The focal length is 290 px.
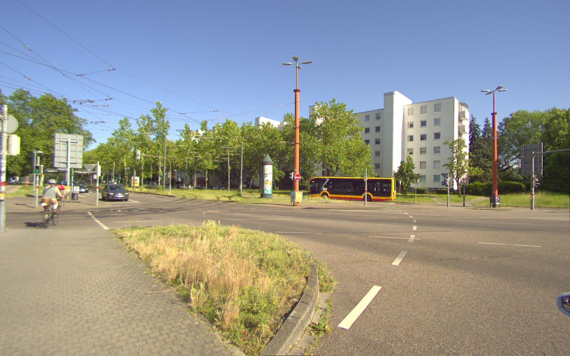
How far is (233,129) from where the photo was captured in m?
51.9

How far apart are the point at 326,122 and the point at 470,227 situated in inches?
1555

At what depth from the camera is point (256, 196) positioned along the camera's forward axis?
3358 cm

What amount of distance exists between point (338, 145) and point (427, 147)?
2544 cm

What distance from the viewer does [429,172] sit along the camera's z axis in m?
59.7

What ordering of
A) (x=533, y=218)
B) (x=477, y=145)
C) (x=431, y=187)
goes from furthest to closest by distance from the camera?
(x=477, y=145) → (x=431, y=187) → (x=533, y=218)

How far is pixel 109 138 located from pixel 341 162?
44.5 meters

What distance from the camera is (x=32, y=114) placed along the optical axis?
198ft

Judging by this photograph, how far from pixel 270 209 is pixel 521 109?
3414 inches

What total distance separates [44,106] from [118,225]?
69354 millimetres

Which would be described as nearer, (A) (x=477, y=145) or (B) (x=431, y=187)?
(B) (x=431, y=187)

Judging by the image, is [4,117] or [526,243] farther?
[4,117]

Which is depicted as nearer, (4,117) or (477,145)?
(4,117)

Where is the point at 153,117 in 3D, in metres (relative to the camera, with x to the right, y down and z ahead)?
(-20.13, -9.02, 44.12)

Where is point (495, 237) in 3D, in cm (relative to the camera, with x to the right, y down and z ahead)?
(605, 159, 850)

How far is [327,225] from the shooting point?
33.6ft

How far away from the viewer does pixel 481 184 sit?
49857 millimetres

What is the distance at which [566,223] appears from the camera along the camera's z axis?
12.8m

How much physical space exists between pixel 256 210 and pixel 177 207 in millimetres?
5897

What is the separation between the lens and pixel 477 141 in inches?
2911

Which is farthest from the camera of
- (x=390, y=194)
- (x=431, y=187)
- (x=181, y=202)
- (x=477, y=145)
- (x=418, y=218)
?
(x=477, y=145)

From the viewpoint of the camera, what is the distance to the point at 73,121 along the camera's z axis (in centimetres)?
6251

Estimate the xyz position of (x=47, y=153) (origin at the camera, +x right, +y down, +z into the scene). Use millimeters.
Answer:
(-56817, -6094, 69125)
